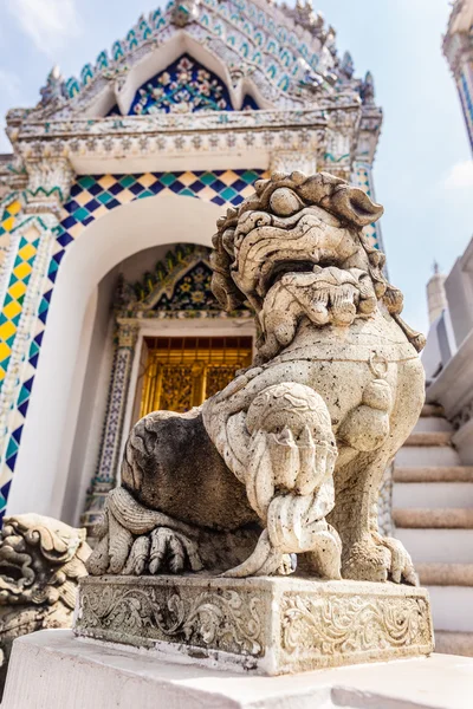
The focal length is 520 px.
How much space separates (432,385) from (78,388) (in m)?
3.32

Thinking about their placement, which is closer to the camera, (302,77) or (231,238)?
(231,238)

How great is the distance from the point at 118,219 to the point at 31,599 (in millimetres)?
3380

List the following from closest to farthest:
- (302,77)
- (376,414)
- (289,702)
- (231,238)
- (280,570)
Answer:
(289,702) → (280,570) → (376,414) → (231,238) → (302,77)

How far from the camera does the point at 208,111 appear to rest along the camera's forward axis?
486 cm

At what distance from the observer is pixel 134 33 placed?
5.52 metres

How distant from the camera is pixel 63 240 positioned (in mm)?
4496

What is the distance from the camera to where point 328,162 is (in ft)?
14.9

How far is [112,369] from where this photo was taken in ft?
18.8

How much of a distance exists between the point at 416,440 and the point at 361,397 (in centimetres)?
287

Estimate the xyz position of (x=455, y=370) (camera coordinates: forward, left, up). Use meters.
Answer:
(4.00, -1.69, -0.12)

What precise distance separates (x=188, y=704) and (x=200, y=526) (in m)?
0.67

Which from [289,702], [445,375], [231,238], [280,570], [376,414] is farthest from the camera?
[445,375]

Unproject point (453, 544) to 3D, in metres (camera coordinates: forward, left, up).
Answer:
(2.96, -1.24, -1.08)

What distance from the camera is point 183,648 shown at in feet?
3.62

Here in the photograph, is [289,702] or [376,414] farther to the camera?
[376,414]

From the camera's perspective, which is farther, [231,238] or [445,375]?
[445,375]

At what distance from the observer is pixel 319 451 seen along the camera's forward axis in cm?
117

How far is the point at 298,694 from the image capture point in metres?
0.82

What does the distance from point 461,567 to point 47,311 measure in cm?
341

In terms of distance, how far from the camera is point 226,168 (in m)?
4.71

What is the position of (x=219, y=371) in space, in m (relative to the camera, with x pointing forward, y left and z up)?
(5.80, 0.19, -0.19)

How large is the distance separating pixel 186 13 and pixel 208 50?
54cm
